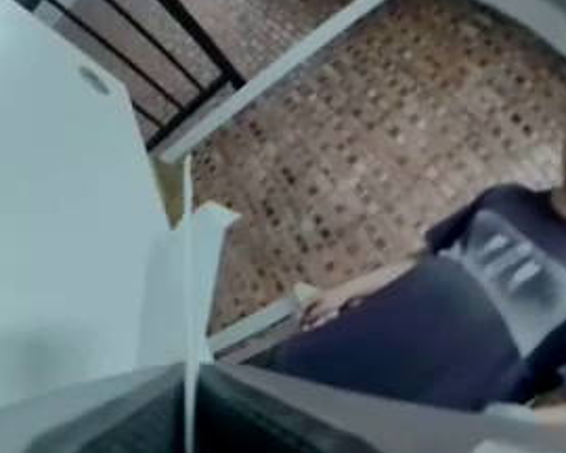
Input: ok so the spot at x=426, y=193 and the spot at x=84, y=265, which one is further away from the camera in this shot
Return JSON.
Output: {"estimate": "spot at x=426, y=193"}
Input: Estimate the distance that separates the spot at x=279, y=271 and the spot at x=319, y=137. [metres] Return JSON.
Output: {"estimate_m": 0.66}
Input: Check the photo: how much farther is the spot at x=183, y=42 than the spot at x=319, y=137 in metres? Return JSON.
Output: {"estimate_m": 0.56}
Input: Report the depth value at the spot at x=279, y=271. [metres] Return JSON.
Output: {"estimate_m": 1.44}
Input: What's the range from the camera to the spot at x=319, y=55 in metres? Return JSON.
Output: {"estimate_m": 1.64}
